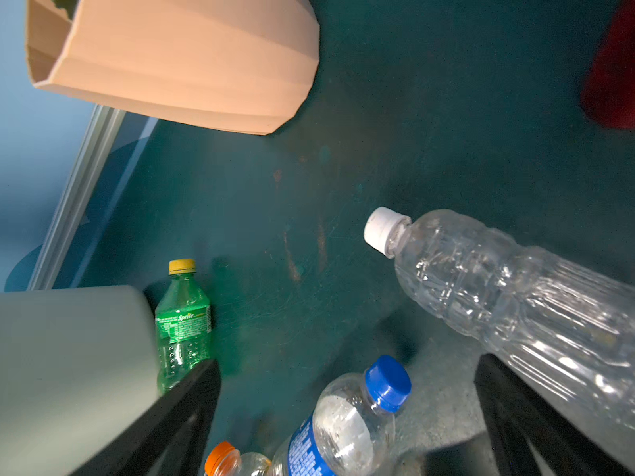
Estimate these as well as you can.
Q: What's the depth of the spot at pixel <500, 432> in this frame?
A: 81 mm
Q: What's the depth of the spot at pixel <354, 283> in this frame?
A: 251 mm
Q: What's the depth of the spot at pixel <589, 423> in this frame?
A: 154 mm
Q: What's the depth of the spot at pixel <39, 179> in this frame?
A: 490 mm
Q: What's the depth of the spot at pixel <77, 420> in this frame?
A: 353 mm
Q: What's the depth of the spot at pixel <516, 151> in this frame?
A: 171 mm
